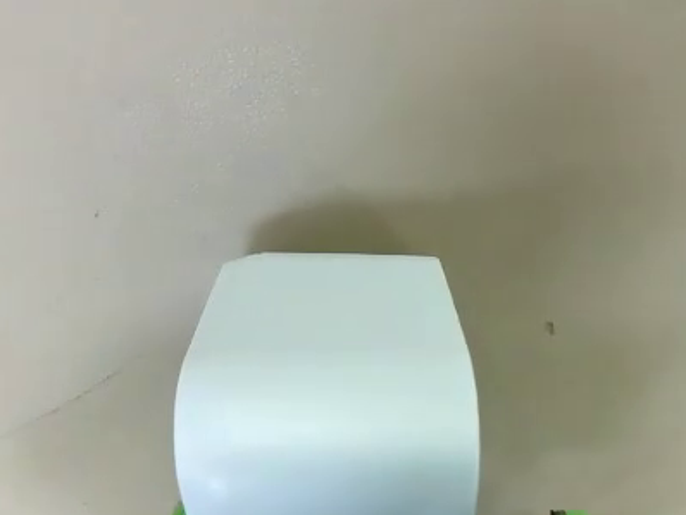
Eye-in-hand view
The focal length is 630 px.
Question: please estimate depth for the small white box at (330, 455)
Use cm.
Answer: 8.9 cm

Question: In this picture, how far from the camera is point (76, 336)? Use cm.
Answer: 15.3 cm

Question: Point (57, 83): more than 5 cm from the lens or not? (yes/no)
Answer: yes

